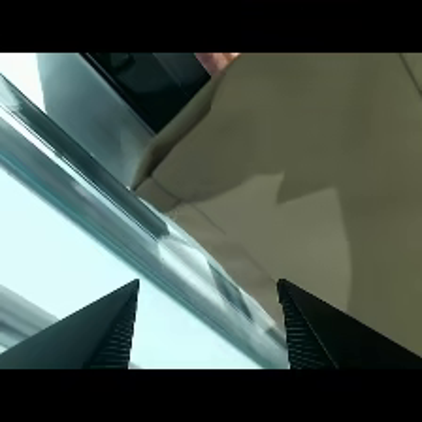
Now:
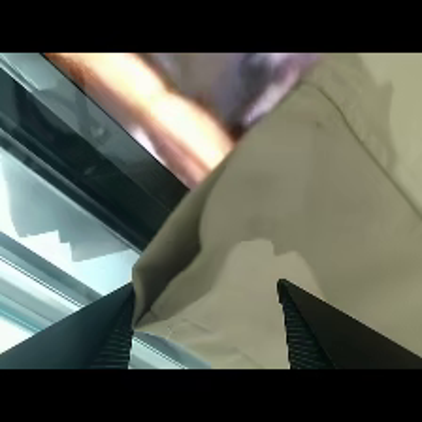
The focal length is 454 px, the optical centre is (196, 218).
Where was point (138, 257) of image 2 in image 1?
[152, 142]
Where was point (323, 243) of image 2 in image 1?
[335, 155]
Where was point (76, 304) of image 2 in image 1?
[86, 182]
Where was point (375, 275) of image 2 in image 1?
[382, 196]
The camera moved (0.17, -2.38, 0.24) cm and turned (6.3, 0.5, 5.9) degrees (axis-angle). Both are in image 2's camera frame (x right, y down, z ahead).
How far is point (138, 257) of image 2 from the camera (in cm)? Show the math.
In image 1: (152, 142)
Lens distortion: small
With the camera's turn undone = (152, 142) rotated by (-6.3, -0.5, -5.9) degrees = (144, 198)
Disparity in y = 198 − 257 = -59 px
Pixels from centre = 198 − 218 = -20 px
Depth = (focal length × move down − pixels from centre × move ahead) ÷ disparity = (454 × (-2.38) − (-20) × 0.24) ÷ (-59) = (-1080.52 − (-4.8)) ÷ (-59) = -1075.72 ÷ (-59) = 18.2 cm
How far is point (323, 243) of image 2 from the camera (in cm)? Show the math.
In image 1: (335, 155)
Lens distortion: small
With the camera's turn undone = (335, 155) rotated by (-6.3, -0.5, -5.9) degrees = (325, 192)
Disparity in y = 192 − 243 = -51 px
Pixels from centre = 192 − 218 = -26 px
Depth = (focal length × move down − pixels from centre × move ahead) ÷ disparity = (454 × (-2.38) − (-26) × 0.24) ÷ (-51) = (-1080.52 − (-6.24)) ÷ (-51) = -1074.28 ÷ (-51) = 21.1 cm
